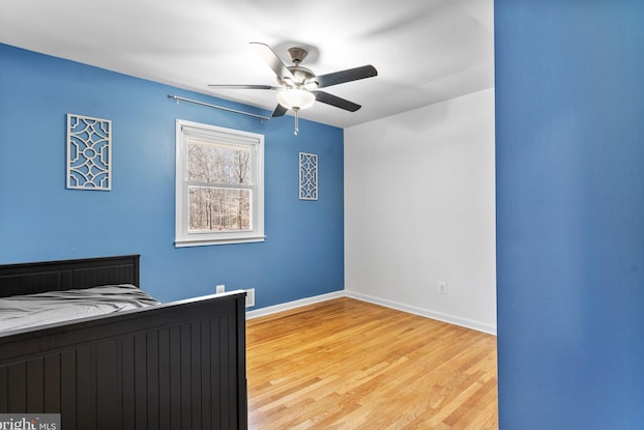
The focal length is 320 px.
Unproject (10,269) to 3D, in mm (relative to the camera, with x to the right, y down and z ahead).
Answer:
(-2015, 355, 2073)

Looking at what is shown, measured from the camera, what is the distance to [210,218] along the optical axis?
3.41 metres

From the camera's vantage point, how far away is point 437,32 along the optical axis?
2142 millimetres

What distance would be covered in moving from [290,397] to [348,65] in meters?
2.48

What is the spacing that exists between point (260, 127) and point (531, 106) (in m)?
2.84

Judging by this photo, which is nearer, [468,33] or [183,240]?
[468,33]

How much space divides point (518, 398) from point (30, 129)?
3.49 metres

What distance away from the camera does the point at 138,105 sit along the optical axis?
2867 millimetres

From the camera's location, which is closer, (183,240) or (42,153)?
(42,153)

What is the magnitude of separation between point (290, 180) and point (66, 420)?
3147 mm

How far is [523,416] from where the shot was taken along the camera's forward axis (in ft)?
4.73

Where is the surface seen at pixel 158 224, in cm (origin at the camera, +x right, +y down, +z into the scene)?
(-152, 9, 299)

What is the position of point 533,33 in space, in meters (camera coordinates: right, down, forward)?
(0.91, -0.78, 1.40)

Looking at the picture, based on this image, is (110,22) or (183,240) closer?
(110,22)

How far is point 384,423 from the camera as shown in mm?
1792

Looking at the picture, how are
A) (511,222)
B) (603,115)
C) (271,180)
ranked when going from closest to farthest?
(603,115)
(511,222)
(271,180)

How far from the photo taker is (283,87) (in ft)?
7.76

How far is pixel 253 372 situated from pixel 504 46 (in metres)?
2.52

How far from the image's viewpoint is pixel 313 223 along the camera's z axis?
4.23m

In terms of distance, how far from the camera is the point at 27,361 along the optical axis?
3.32 ft

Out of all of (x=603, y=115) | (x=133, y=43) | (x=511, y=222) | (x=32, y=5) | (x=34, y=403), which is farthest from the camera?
(x=133, y=43)

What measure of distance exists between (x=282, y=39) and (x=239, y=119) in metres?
1.45

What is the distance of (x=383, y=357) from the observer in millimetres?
2605
